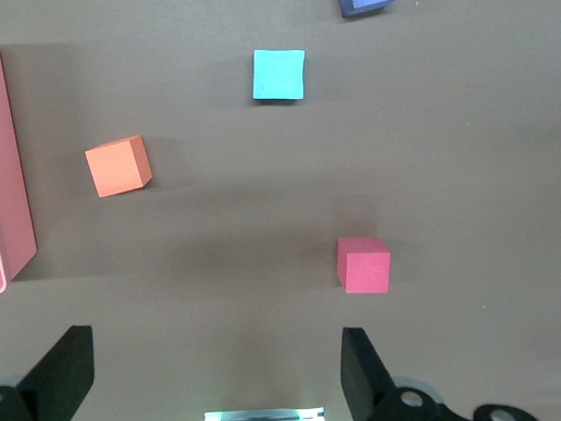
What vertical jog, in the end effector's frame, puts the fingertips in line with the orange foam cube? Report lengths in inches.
Up 1.6 inches.
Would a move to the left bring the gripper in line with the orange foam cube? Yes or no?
Yes.
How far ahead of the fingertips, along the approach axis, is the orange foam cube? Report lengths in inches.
14.9 inches.
